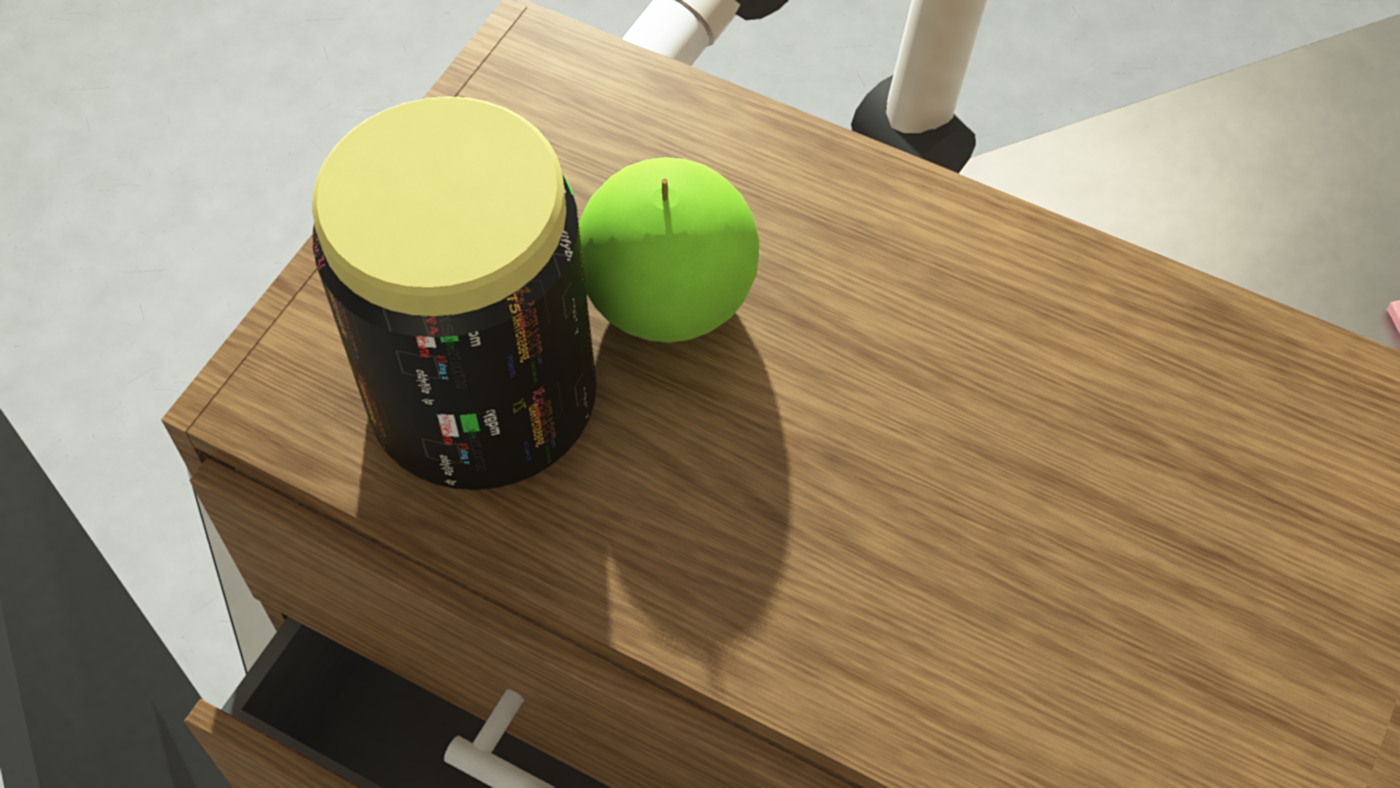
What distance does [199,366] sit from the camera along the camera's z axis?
2.390 m

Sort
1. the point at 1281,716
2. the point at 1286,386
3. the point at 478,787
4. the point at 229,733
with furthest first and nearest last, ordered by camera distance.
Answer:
1. the point at 478,787
2. the point at 229,733
3. the point at 1286,386
4. the point at 1281,716

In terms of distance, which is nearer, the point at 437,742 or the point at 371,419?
the point at 371,419

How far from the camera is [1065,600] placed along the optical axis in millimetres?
611

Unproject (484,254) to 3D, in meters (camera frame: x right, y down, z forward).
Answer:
(-0.068, -0.044, 0.534)

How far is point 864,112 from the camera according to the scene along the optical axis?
1.368 metres

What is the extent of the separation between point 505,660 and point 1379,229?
43.51 inches

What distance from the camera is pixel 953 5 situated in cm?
123.3

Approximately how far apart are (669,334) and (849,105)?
6.728 feet

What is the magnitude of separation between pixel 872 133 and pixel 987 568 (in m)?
0.798

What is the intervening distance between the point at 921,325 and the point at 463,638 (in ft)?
0.707

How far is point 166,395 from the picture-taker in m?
2.365

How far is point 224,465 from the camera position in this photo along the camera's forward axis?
2.160ft

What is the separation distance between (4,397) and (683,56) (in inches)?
61.14

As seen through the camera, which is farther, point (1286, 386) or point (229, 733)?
point (229, 733)

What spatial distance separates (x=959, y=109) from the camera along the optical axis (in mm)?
2625

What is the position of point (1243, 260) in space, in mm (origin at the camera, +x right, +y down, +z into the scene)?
(469, -115, 1468)

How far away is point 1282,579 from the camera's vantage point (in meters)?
0.614

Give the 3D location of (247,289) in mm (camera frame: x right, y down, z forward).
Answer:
(-654, -151, 2458)

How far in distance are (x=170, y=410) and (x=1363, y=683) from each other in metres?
0.449

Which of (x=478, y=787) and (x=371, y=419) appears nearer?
(x=371, y=419)

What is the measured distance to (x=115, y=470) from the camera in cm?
230.4

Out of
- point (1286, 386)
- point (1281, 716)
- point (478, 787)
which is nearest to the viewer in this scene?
point (1281, 716)
